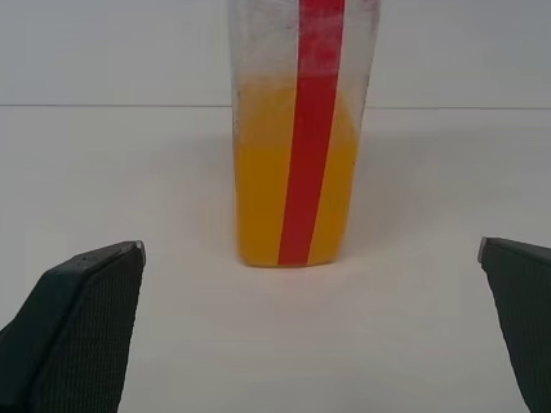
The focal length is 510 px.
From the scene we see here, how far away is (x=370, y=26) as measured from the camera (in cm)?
14.3

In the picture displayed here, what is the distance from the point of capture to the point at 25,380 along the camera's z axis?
0.191ft

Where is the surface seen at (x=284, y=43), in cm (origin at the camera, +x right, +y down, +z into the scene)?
(0.3, -4.6, 14.4)

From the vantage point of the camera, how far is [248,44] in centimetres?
14.4

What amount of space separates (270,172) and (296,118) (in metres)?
0.02

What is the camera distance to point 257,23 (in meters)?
0.14

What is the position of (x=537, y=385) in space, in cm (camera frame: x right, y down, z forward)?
(4.3, 2.9, 8.2)

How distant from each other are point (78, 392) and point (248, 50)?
0.10 metres

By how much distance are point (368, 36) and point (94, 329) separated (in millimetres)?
110

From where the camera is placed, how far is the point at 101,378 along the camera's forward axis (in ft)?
0.25

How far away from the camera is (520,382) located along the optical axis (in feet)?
0.29

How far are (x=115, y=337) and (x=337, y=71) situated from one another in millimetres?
100

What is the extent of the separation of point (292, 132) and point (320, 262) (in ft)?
0.20

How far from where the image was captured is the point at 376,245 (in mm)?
204

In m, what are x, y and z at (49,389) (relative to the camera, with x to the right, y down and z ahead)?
(-0.027, 0.022, 0.061)

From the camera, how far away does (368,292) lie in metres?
0.19

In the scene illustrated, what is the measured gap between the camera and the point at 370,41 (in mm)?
145

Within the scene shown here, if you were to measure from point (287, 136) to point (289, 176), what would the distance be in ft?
0.05
